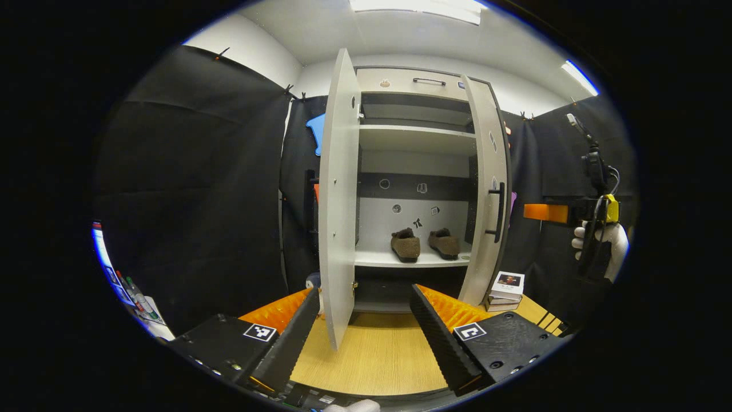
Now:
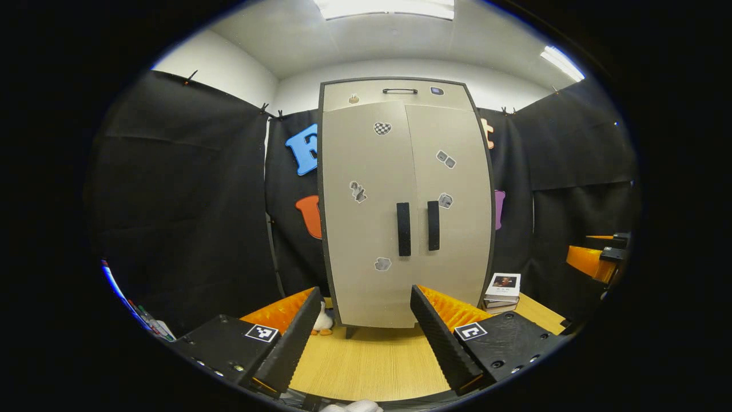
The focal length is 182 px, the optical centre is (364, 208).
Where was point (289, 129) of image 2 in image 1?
[310, 110]
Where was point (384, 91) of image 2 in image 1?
[414, 80]
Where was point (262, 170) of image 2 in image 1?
[280, 147]
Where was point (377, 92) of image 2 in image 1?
[407, 80]
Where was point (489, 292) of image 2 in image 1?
[495, 288]
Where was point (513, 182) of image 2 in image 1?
[525, 185]
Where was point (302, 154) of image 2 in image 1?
[321, 135]
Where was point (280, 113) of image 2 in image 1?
[303, 95]
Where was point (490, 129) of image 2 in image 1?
[508, 131]
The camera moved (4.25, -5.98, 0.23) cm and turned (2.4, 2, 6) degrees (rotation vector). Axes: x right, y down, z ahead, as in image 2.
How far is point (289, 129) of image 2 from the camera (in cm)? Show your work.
Same point in image 1: (310, 110)
Lens distortion: too large to triangulate
Depth: about 114.0 cm
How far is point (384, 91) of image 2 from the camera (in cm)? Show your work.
Same point in image 1: (414, 80)
Lens distortion: too large to triangulate
Depth: about 51.5 cm
